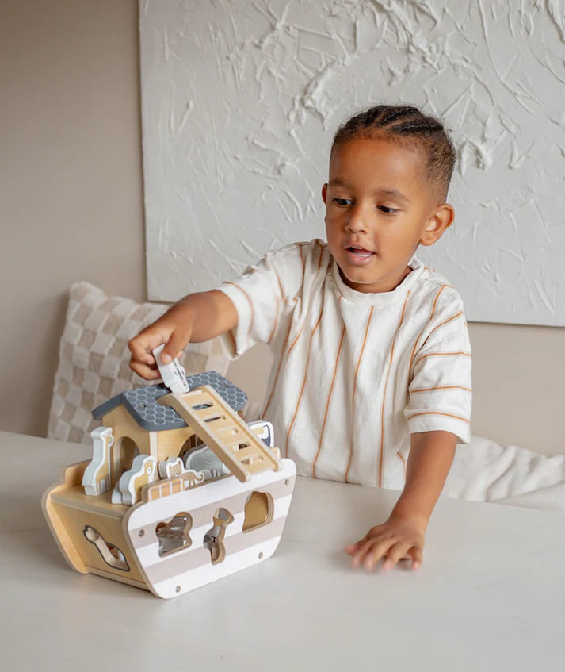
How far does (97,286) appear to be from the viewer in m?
2.39

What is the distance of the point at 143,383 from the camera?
2.11 metres

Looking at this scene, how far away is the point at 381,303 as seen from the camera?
1209mm

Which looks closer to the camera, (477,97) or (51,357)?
(477,97)

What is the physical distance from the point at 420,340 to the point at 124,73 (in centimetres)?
144

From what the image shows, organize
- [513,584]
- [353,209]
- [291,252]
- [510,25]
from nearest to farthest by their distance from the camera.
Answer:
[513,584], [353,209], [291,252], [510,25]

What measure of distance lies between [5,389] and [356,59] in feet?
4.91

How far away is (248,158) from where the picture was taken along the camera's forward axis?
208 centimetres

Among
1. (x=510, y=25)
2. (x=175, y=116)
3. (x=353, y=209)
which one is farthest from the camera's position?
(x=175, y=116)

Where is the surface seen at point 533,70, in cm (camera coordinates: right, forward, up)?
(53, 173, 56)

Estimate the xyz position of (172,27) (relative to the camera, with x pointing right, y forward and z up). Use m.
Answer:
(-0.28, 2.11, 0.79)

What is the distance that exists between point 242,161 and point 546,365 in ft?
2.94

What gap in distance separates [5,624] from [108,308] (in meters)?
1.59

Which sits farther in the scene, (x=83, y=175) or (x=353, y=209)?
(x=83, y=175)

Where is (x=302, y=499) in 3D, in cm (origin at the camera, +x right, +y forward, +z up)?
(2, 99, -20)

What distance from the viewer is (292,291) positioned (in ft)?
4.23

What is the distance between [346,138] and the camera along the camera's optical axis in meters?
1.10

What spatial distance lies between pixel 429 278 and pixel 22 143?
1.62 metres

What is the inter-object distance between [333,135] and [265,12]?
1.14 ft

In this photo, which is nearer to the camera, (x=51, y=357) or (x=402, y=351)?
(x=402, y=351)

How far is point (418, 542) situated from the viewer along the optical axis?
84cm

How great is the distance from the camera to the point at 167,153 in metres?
2.18

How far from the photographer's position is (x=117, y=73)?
7.35 ft
